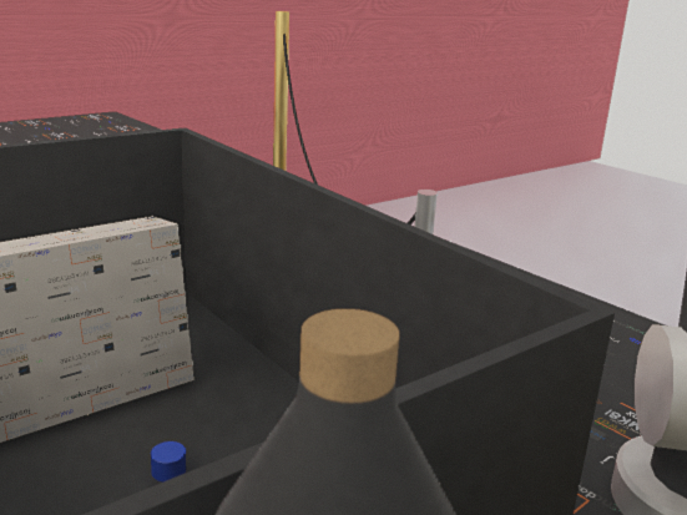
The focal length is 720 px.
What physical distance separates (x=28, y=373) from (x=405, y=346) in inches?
13.11

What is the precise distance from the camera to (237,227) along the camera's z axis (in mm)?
808

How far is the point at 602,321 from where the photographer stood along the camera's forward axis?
44.9cm

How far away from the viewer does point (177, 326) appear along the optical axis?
719 mm

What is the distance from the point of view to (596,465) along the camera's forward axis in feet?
2.182

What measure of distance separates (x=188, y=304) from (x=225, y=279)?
9.1 centimetres

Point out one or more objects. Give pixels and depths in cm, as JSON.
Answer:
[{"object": "box", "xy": [61, 327], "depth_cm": 64.8}, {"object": "cylinder", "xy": [167, 460], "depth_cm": 60.4}]

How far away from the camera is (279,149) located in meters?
1.029

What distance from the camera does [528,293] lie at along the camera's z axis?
0.495m

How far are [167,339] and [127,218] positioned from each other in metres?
0.219

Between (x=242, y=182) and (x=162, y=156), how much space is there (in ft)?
0.488

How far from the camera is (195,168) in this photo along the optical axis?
0.864m

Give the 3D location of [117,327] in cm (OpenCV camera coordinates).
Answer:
(-21.3, 6.6, 68.1)

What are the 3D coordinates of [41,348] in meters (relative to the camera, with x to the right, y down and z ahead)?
(-0.268, 0.081, 0.641)

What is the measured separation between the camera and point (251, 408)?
716 millimetres
